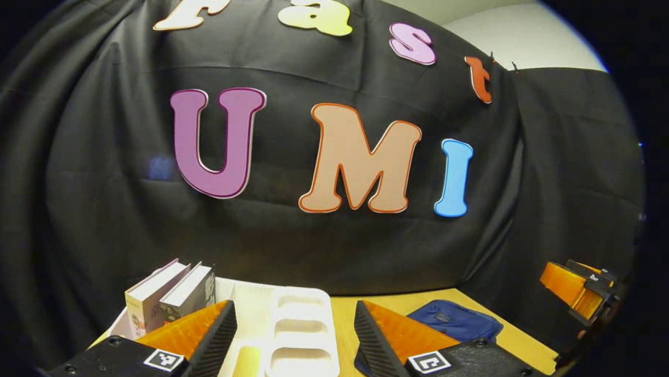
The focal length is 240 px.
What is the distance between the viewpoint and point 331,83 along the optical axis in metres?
0.520

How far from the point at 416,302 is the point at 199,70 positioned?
1004 millimetres

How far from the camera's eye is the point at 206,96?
46.1 centimetres

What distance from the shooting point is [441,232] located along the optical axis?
27.90 inches

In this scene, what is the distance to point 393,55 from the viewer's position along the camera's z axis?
55.2cm

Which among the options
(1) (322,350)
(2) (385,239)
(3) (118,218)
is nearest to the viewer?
(1) (322,350)

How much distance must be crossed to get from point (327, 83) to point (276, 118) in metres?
0.161

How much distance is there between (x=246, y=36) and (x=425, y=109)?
0.540 meters

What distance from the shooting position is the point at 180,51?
1.400 ft

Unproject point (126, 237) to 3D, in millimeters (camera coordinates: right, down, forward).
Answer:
(-551, 140, 429)

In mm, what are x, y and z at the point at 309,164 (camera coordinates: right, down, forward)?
(-57, -63, 541)

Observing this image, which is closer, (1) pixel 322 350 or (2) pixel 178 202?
(1) pixel 322 350

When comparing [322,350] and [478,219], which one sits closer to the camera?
[322,350]

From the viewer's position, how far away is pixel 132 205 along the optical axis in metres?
0.436

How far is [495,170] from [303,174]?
2.285 ft

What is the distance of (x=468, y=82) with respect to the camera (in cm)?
62.7

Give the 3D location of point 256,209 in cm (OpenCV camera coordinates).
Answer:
(-18.8, 5.6, 53.9)

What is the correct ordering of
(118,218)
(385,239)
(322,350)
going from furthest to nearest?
(385,239)
(118,218)
(322,350)

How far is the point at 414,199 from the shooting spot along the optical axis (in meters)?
0.661

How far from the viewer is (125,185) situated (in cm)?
42.0

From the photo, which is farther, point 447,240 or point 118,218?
point 447,240

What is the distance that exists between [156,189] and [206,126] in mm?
221

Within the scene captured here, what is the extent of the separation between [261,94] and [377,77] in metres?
0.302
